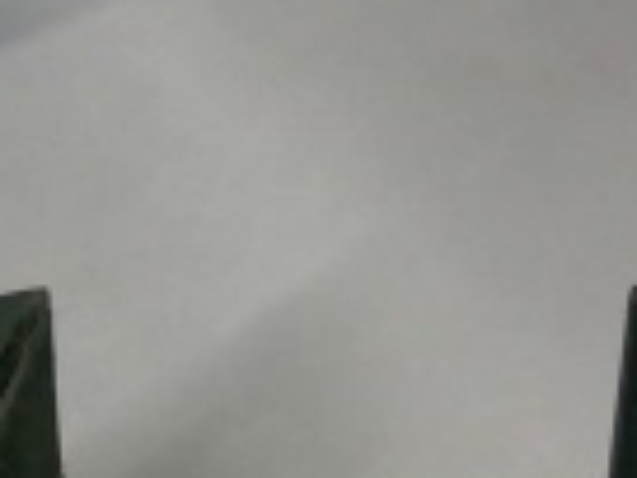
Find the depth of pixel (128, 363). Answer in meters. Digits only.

0.146

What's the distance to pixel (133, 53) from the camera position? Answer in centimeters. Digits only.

17.7

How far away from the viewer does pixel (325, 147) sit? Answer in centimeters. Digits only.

18.0

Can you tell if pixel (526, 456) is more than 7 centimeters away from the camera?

yes

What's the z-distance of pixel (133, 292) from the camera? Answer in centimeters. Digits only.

15.3

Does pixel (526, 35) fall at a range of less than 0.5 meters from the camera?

yes

